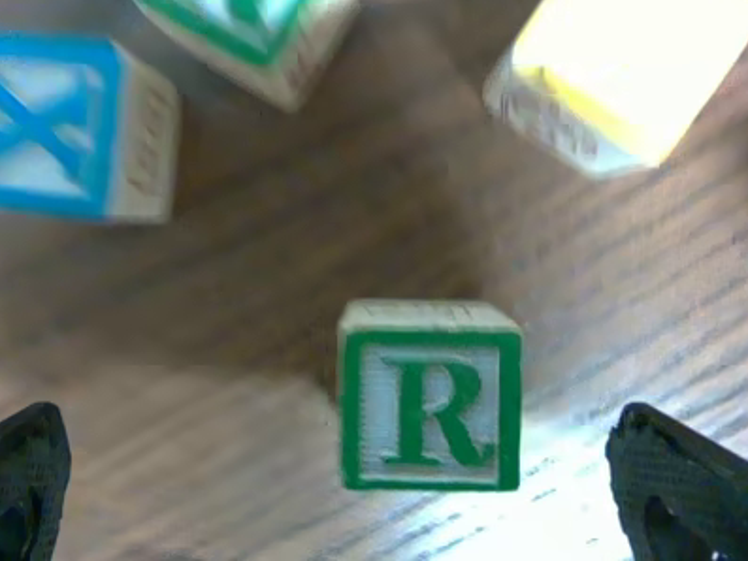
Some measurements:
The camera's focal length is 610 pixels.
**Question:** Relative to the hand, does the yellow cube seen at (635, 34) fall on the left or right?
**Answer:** right

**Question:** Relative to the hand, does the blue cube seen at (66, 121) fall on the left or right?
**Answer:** left

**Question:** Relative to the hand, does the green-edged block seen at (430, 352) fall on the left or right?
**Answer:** right

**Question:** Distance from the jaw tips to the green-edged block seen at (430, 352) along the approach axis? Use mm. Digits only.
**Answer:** 10

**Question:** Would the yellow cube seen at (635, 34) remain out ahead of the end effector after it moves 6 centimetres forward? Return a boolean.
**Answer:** false

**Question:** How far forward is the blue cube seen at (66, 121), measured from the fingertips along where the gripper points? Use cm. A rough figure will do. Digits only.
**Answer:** 3

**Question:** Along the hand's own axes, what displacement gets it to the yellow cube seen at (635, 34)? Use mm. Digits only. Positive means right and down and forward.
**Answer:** 49, -57, 29

